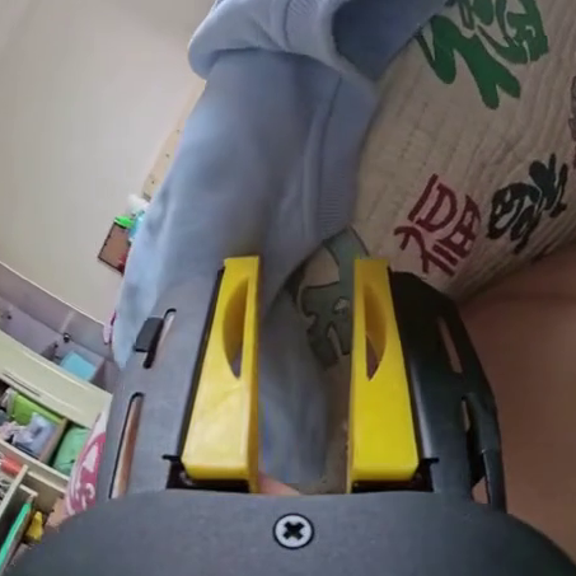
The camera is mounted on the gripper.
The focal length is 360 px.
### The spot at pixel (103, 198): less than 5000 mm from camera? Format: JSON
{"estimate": true}

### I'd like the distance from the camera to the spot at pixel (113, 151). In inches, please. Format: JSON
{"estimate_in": 95.2}

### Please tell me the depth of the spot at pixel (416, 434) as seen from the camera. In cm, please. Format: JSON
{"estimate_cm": 6.9}

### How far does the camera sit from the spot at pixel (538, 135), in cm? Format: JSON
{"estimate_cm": 19.7}

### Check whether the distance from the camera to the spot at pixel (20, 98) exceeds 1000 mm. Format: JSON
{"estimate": true}

